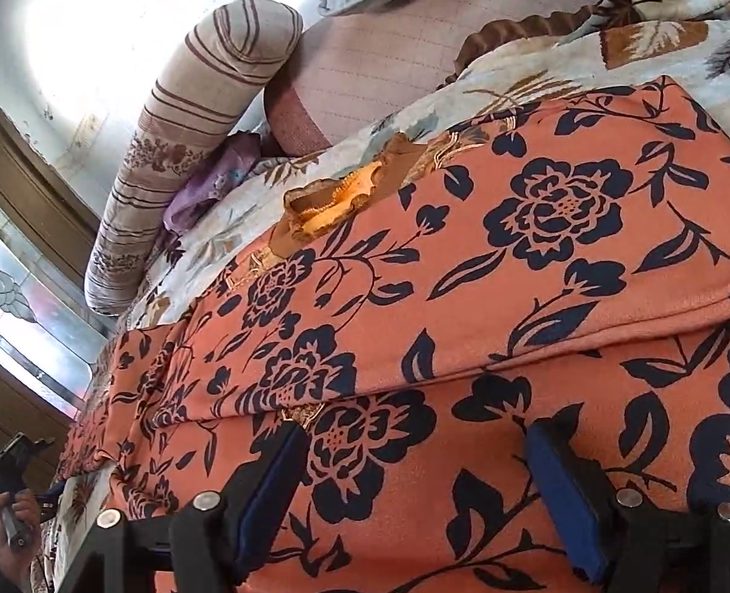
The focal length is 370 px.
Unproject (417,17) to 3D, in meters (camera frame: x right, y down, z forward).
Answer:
(0.051, -0.345, 0.362)

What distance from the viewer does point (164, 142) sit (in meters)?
0.452

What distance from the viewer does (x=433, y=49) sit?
14.71 inches

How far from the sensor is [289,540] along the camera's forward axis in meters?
0.116

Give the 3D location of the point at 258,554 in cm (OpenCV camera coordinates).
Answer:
(-2.6, 5.6, 6.6)

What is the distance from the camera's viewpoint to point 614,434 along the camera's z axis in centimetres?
7.7

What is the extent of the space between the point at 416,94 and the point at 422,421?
41.7 cm

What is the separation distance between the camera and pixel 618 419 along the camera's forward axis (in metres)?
0.079

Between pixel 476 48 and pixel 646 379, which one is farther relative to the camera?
pixel 476 48

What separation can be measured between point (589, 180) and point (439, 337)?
90 millimetres

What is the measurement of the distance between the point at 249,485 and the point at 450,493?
0.187 ft

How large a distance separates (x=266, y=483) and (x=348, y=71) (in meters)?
0.492

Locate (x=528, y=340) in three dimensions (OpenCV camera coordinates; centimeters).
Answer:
(4.8, 1.3, 10.1)

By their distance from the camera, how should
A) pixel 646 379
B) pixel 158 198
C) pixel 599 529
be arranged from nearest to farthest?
pixel 599 529 → pixel 646 379 → pixel 158 198

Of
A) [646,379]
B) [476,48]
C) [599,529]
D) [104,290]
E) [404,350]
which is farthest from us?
[104,290]

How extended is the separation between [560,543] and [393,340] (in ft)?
0.294

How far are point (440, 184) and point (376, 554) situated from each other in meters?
0.166

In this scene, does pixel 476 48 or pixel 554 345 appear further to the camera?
pixel 476 48

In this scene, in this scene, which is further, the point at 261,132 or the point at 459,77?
the point at 261,132

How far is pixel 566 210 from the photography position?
0.411 ft

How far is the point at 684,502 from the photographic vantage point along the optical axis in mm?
53

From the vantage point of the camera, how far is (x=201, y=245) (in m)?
0.524

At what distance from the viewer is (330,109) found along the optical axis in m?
0.470
